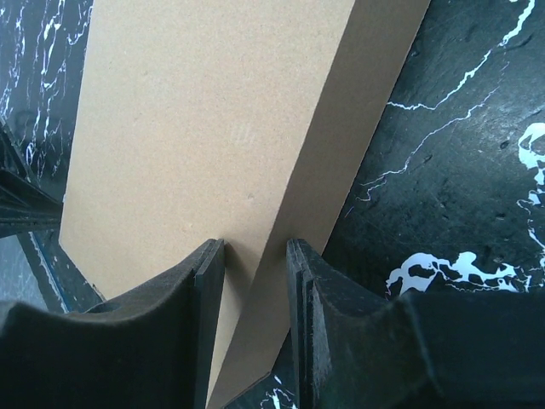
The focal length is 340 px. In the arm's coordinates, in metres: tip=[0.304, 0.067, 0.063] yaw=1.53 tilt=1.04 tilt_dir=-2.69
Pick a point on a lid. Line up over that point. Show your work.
Lid: pixel (197, 112)
Spot straight below the gripper: (254, 245)
Gap right in the picture ≈ -0.026 m
Gap up in the picture ≈ 0.061 m
Picture right, in the arm's axes = (cos(yaw), sin(yaw)) = (cos(1.53), sin(1.53)) = (0.041, 0.999)
Picture up, in the arm's axes = (-sin(yaw), cos(yaw)) = (-0.999, 0.041)
Move = gap right × picture right + gap up × picture up = -0.026 × (0.041, 0.999) + 0.061 × (-0.999, 0.041) = (-0.062, -0.023) m
Target = tip + move = (0.304, 0.067) + (-0.062, -0.023) = (0.242, 0.044) m
Distance to move = √((-0.062)² + (-0.023)²) = 0.066 m
Already lined up (within 0.02 m)? 0.066 ≥ 0.02, so no
